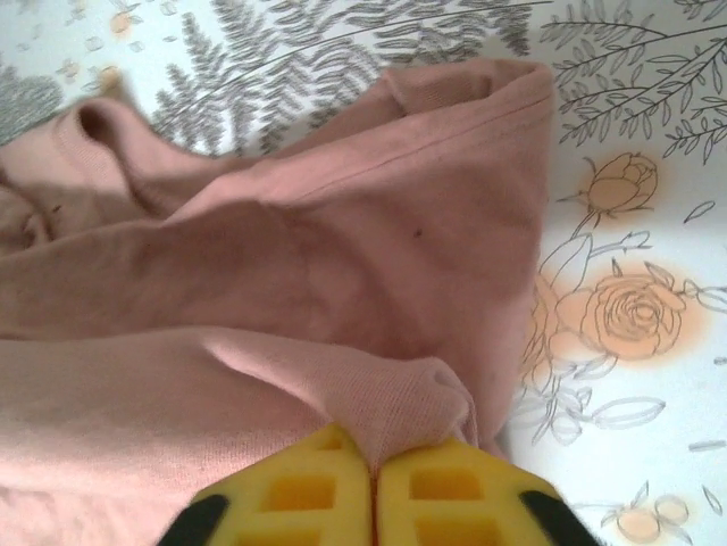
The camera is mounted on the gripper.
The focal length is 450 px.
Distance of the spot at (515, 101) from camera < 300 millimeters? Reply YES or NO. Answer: YES
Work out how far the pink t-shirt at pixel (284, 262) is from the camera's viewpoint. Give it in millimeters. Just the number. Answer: 166
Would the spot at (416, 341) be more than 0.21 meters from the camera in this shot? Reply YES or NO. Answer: NO
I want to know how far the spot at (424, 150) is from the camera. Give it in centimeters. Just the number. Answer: 13.3
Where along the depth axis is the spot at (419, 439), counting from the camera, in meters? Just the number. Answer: 0.078
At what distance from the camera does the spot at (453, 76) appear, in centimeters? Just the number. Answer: 14.0
